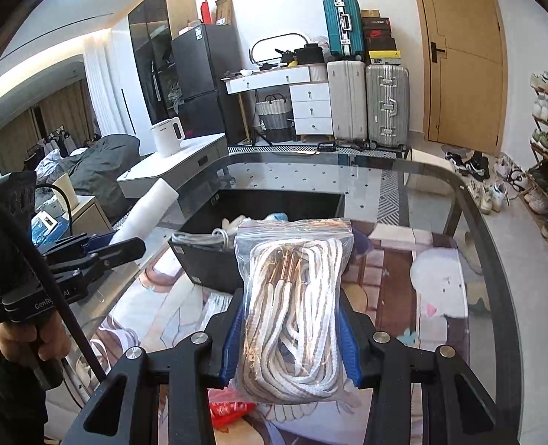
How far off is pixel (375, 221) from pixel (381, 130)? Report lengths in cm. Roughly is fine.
About 164 centimeters, straight-line.

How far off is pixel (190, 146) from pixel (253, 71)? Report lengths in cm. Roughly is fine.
About 106 centimeters, straight-line.

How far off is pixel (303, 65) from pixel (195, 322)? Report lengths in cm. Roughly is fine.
About 198 centimeters, straight-line.

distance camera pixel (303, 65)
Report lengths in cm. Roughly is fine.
Approximately 157 centimeters.

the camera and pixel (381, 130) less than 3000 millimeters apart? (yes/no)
yes

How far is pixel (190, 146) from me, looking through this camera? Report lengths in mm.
The camera is 1339 millimeters from pixel (190, 146).

